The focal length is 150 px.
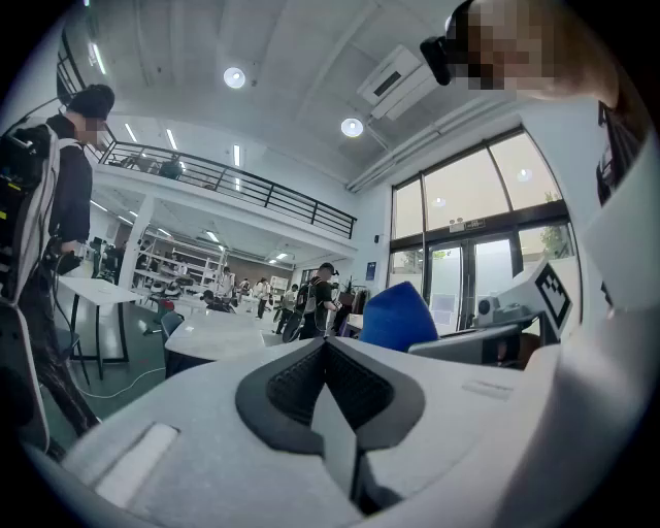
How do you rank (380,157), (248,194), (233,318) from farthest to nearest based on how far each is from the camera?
1. (380,157)
2. (248,194)
3. (233,318)

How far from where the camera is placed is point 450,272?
245.1 centimetres

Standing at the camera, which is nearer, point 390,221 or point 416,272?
point 416,272

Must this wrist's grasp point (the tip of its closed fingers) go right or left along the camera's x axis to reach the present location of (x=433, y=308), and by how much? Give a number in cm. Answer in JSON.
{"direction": "right", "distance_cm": 200.4}

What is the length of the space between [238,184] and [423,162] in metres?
4.73

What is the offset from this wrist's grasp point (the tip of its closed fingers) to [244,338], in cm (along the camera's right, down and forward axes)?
(-67.9, 57.5, 99.1)

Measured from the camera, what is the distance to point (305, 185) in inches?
174.71

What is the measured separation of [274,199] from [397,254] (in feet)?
11.30

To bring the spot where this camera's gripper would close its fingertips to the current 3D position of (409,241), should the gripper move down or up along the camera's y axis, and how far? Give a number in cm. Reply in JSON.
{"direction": "up", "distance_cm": 51.3}

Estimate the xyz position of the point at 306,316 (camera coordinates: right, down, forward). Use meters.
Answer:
(-0.269, 0.709, 1.945)

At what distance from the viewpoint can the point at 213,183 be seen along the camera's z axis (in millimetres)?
3156

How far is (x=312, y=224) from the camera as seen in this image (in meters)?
4.15

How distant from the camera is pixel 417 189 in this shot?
11.642 ft

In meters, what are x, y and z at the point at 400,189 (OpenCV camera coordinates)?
(2.155, -2.140, 4.087)

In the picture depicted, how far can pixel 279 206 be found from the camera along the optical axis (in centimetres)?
373.6

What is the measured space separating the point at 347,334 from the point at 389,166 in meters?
4.46

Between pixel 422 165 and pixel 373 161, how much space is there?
1.77 metres

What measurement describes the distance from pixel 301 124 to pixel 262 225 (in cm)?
341.1

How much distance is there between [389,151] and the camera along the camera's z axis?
3534mm

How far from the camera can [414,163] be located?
3288 millimetres

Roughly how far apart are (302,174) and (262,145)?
1634 mm

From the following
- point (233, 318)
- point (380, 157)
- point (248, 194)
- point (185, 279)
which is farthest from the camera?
point (380, 157)

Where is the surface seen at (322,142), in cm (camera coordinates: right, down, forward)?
(-16.9, -389.7, 435.4)

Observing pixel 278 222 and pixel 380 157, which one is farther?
pixel 380 157

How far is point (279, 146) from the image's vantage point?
401.9 cm

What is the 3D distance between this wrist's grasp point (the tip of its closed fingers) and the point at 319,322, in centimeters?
199.1
